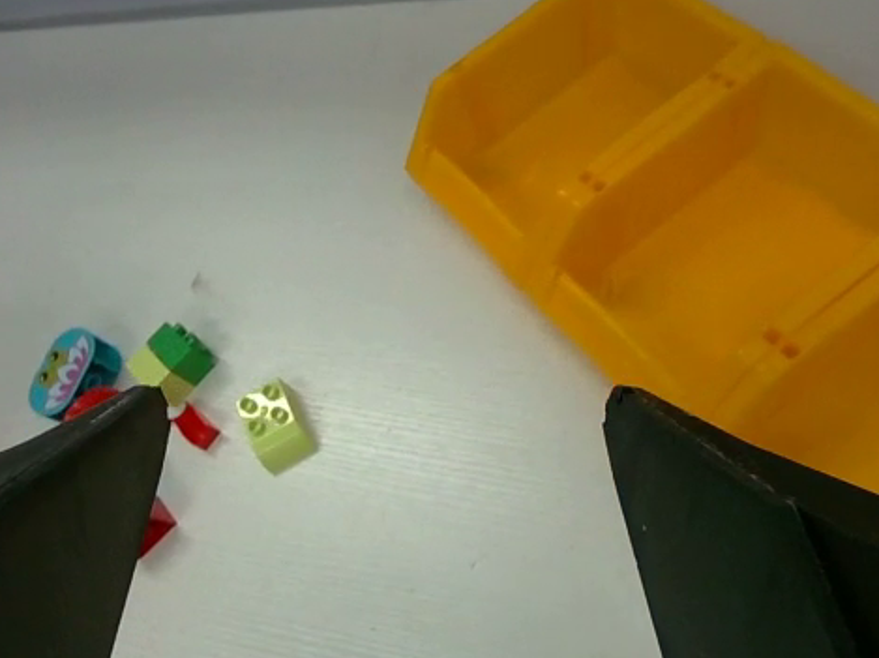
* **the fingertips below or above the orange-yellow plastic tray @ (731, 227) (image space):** below
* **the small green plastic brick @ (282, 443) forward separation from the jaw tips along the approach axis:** 14.0cm
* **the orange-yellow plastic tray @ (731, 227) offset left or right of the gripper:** right by 20.0cm
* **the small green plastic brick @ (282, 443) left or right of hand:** left
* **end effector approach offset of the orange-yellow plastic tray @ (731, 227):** 22.8cm
